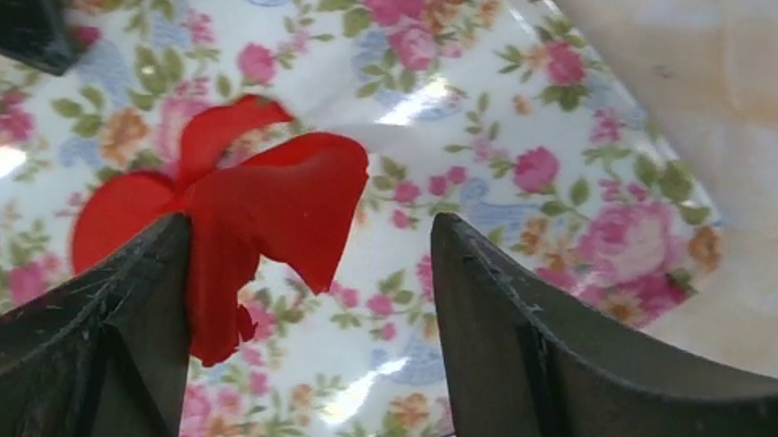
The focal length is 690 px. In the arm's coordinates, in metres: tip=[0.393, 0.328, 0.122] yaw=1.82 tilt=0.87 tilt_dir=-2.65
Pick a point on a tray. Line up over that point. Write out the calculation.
Tray: pixel (482, 18)
Going straight down, the gripper lands at: (346, 208)
Gap right in the picture ~ 0.030 m
Gap up in the picture ~ 0.056 m
Picture right, in the arm's axes = (cos(yaw), sin(yaw)) = (cos(1.82), sin(1.82)) = (-0.247, 0.969)
Picture up, in the arm's axes = (-sin(yaw), cos(yaw)) = (-0.969, -0.247)
Move = gap right * picture right + gap up * picture up = 0.030 * (-0.247, 0.969) + 0.056 * (-0.969, -0.247) = (-0.062, 0.015) m
Goal = tip + move = (0.393, 0.328) + (-0.062, 0.015) = (0.331, 0.343) m
Distance to move = sqrt((-0.062)**2 + 0.015**2) = 0.064 m
Lined up to begin with (within 0.02 m)? 0.064 >= 0.02, so no
